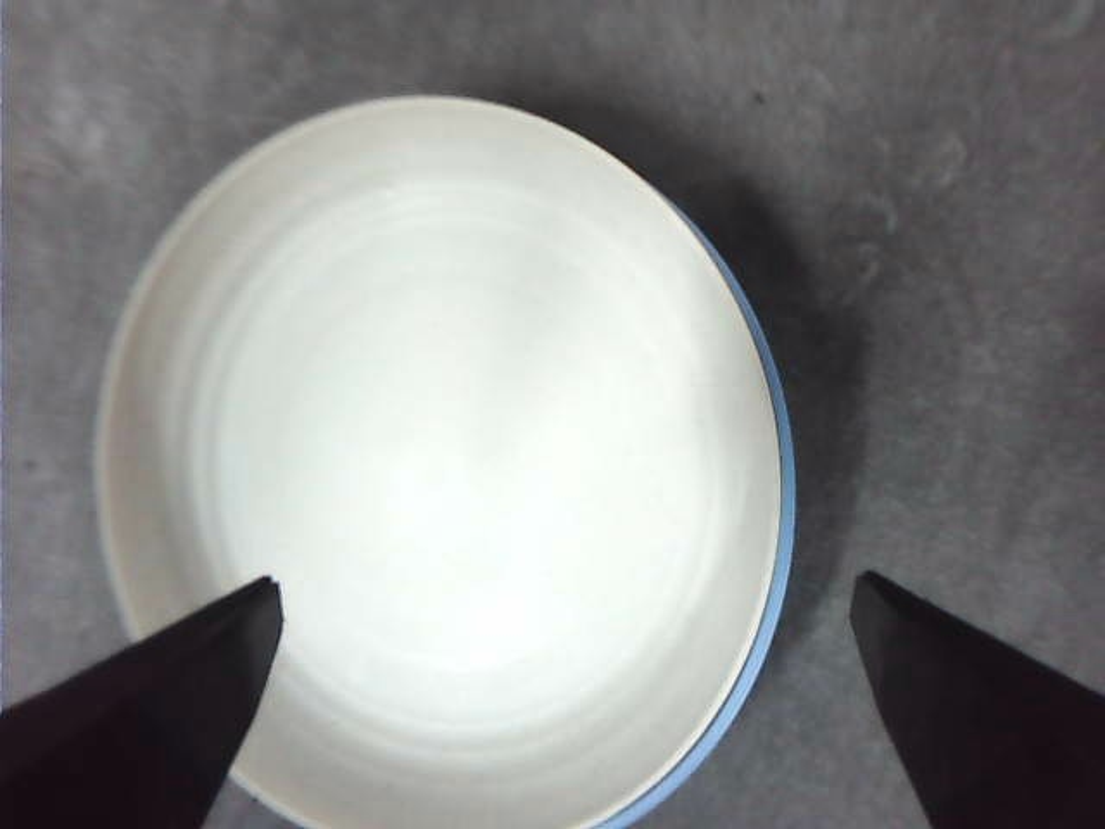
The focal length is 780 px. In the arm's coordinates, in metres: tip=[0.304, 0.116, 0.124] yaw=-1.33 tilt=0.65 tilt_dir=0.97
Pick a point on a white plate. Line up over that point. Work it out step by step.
White plate: pixel (449, 467)
Spot straight below the gripper: (716, 560)
Gap right in the image ≈ -0.083 m
Gap up in the image ≈ 0.023 m
Image right, in the arm's axes = (cos(yaw), sin(yaw)) = (cos(-1.33), sin(-1.33)) = (0.238, -0.971)
Image up, in the arm's axes = (-sin(yaw), cos(yaw)) = (0.971, 0.238)
Move = gap right × image right + gap up × image up = -0.083 × (0.238, -0.971) + 0.023 × (0.971, 0.238) = (0.003, 0.086) m
Target = tip + move = (0.304, 0.116) + (0.003, 0.086) = (0.307, 0.202) m
Distance to move = √(0.003² + 0.086²) = 0.086 m
Lined up before moving (within 0.02 m)? 0.086 ≥ 0.02, so no
